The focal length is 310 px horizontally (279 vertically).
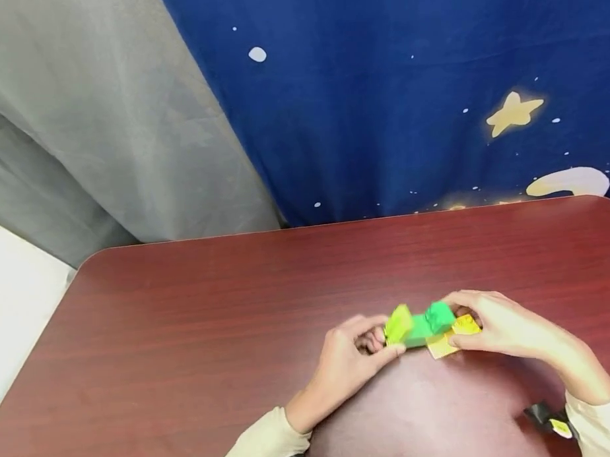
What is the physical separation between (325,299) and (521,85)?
428 millimetres

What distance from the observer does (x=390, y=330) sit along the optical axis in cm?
37.7

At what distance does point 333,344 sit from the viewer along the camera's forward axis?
36.1cm

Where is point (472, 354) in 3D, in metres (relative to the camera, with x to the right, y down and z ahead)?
(0.223, 0.188, 0.391)

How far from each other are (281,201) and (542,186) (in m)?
0.471

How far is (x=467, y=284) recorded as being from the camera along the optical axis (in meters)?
0.457

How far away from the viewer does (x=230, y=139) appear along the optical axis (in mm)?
432

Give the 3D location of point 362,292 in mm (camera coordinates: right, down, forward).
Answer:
(91, 113, 484)

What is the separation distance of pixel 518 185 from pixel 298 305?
448 millimetres

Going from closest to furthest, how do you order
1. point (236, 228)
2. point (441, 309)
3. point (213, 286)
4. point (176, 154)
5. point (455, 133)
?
point (441, 309), point (455, 133), point (176, 154), point (213, 286), point (236, 228)

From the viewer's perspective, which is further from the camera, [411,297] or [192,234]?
[192,234]

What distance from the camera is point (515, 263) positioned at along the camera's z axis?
45.6 centimetres

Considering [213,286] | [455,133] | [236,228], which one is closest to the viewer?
[455,133]

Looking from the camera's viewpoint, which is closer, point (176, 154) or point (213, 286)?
point (176, 154)

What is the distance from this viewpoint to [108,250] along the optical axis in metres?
0.661

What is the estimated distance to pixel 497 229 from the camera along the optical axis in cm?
50.8

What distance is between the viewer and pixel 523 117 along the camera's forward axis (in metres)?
0.398

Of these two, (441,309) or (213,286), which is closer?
(441,309)

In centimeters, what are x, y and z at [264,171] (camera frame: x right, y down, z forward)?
(-6.0, -9.6, 48.8)

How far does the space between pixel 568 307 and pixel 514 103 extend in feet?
1.081

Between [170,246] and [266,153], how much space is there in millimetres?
311

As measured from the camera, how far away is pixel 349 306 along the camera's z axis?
1.552ft

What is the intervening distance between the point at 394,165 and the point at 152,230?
1.533 feet
